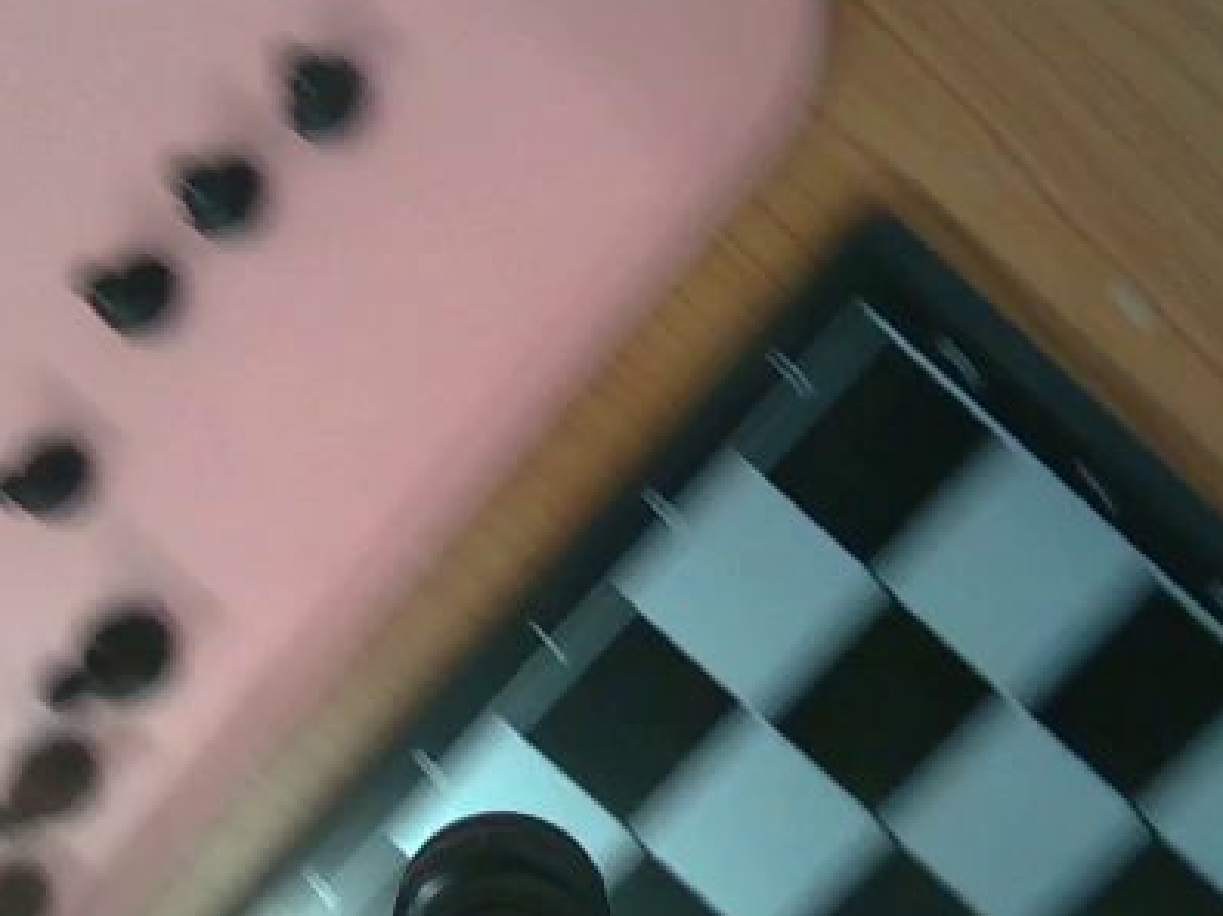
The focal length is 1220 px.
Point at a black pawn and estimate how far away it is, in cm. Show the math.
Location: (323, 82)
Edges: (326, 54), (326, 140)
Apparent size = 140 - 54 = 86 px
Physical size ≈ 1.5 cm
Distance from the camera = focal length · physical size / apparent size = 1220 · 1.5 / 86 = 21.3 cm
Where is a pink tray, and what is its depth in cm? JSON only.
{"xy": [592, 75], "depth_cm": 21.5}
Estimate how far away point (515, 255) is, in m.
0.221
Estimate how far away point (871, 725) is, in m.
0.214
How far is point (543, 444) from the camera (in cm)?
22.8
